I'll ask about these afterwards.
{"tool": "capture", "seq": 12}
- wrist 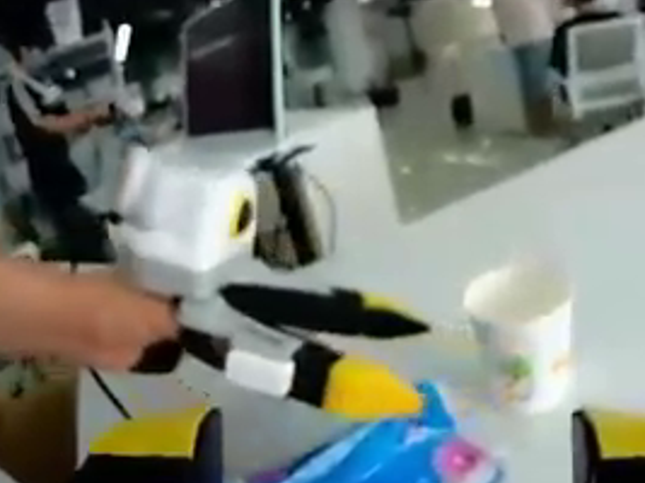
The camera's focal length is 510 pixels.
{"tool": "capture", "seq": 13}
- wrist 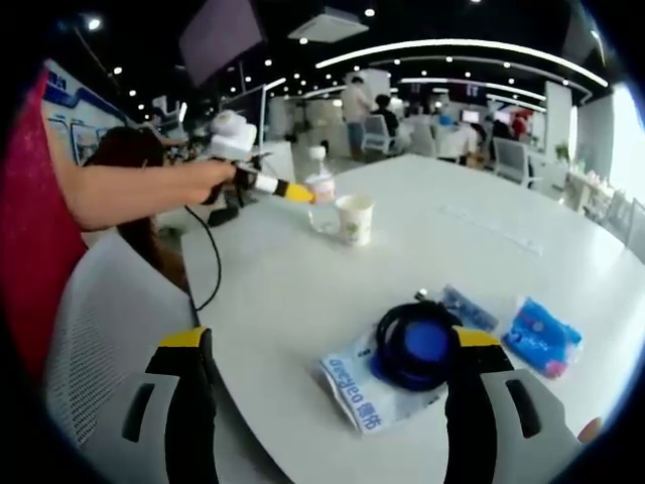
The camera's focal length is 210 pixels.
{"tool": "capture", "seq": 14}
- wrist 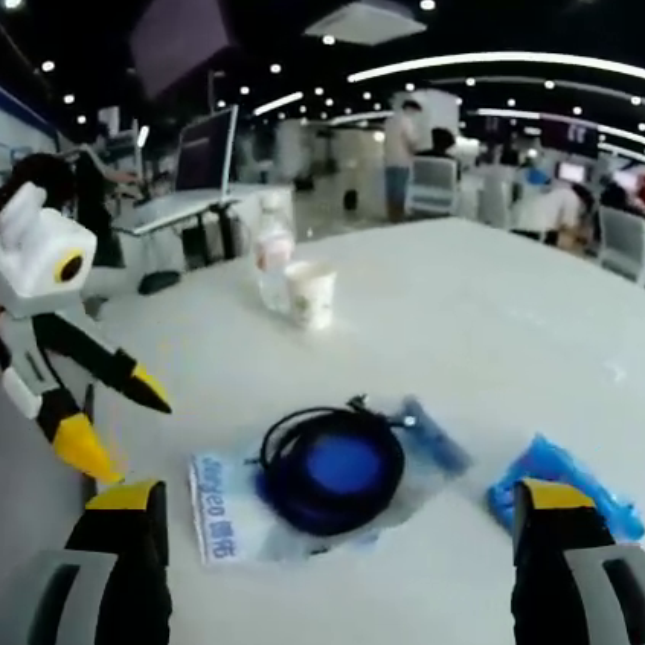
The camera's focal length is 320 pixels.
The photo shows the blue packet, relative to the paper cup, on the right.
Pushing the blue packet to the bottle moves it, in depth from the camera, farther
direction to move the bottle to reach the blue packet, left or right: right
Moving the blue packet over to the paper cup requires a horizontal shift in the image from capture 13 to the left.
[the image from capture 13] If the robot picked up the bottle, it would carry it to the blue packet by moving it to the right in the frame.
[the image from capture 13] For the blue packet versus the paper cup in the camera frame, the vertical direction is down.
